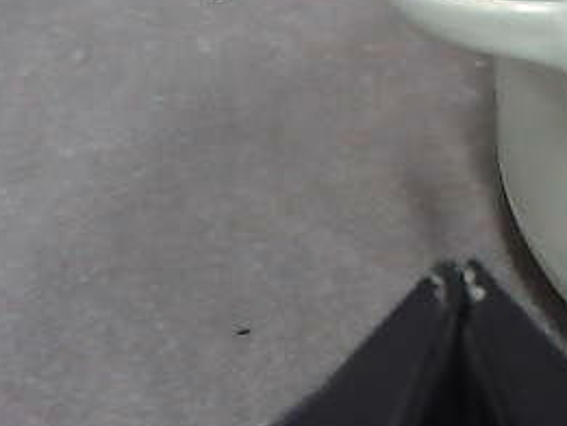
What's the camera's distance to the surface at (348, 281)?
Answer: 326mm
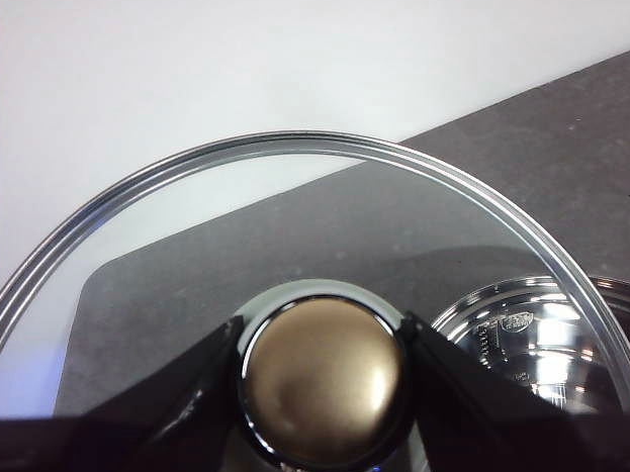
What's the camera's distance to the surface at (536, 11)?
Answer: 707mm
